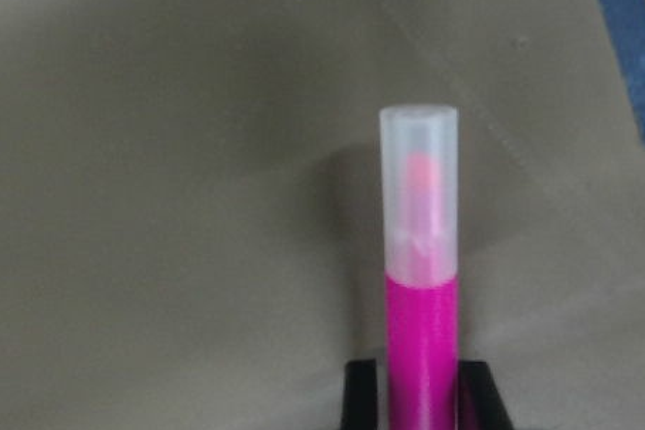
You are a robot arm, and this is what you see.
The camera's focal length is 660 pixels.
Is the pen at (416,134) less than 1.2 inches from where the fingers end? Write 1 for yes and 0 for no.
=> 0
